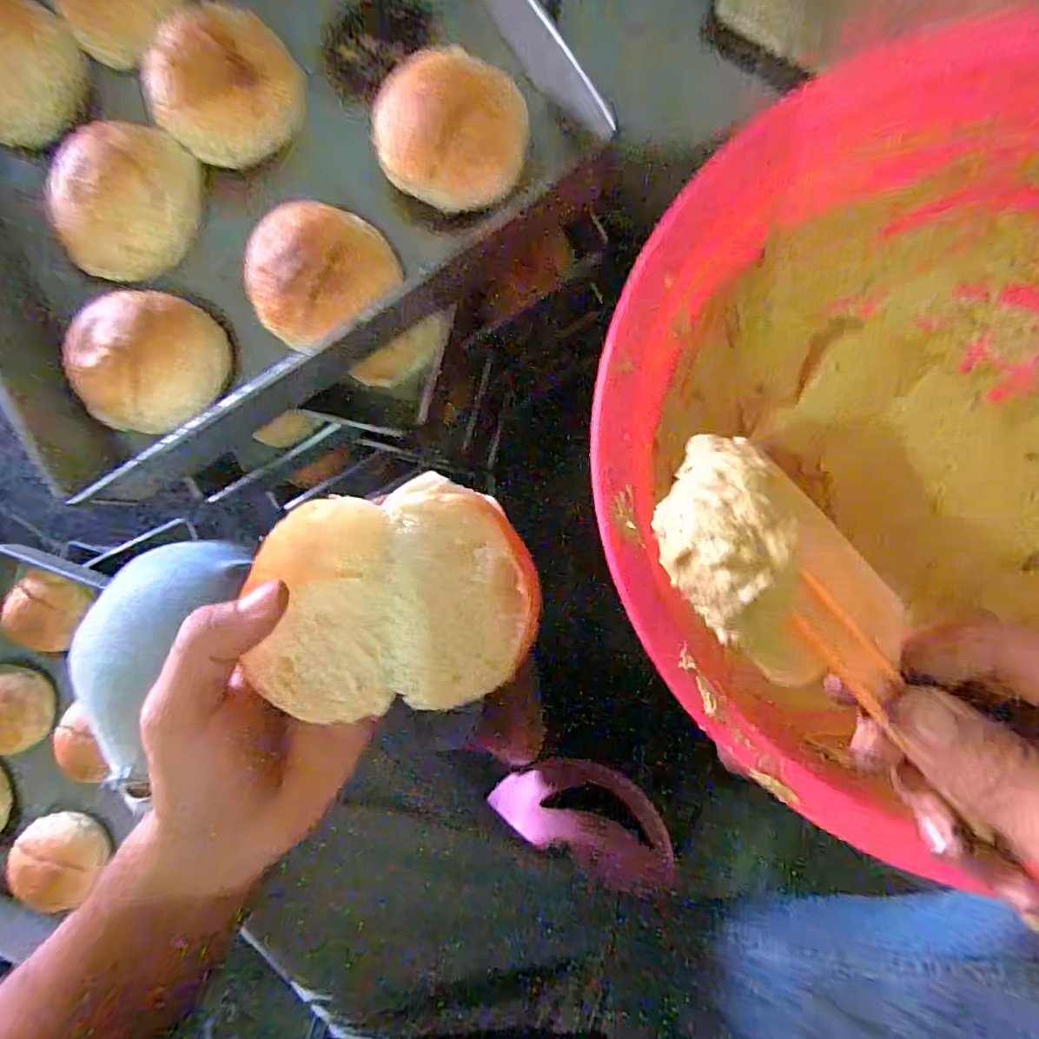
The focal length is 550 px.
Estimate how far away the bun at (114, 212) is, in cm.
39.9
